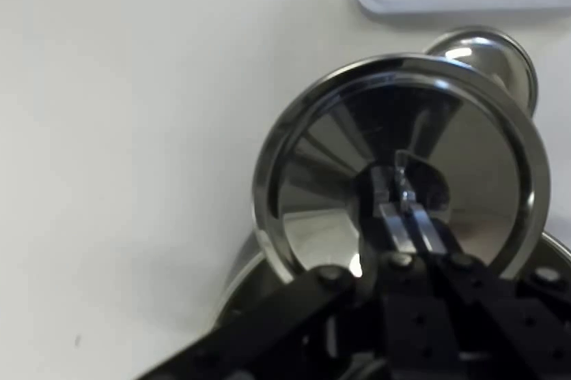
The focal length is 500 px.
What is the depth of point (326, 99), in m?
0.172
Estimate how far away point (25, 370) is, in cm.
42.9
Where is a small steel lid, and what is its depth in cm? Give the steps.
Pixel: (411, 104)
Endpoints: (256, 168), (547, 163)
Size in the image = √((547 - 256)² + (168 - 163)²) = 291 px
Physical size ≈ 9.9 cm
Distance from the camera = focal length × physical size / size in the image = 500 × 9.9 / 291 = 17.0 cm
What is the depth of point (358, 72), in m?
0.168
